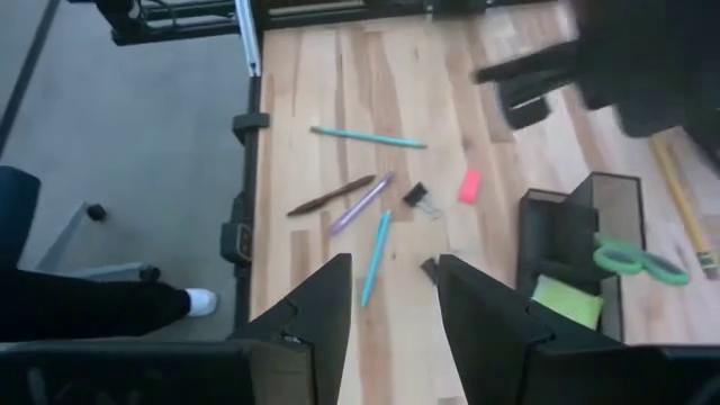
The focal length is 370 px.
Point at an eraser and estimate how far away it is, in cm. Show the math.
Position in the image: (474, 178)
Edge pixels: (466, 203), (474, 171)
Size in the image = √((474 − 466)² + (203 − 171)²) = 33 px
Real size ≈ 5.1 cm
Depth = focal length × real size ÷ size in the image = 370 × 5.1 ÷ 33 = 57.2 cm
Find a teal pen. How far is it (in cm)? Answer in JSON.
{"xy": [386, 217], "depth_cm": 52.0}
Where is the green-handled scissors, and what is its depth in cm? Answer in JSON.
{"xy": [621, 258], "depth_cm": 34.8}
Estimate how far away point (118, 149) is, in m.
1.648
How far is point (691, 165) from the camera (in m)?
0.525
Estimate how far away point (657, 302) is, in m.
0.457
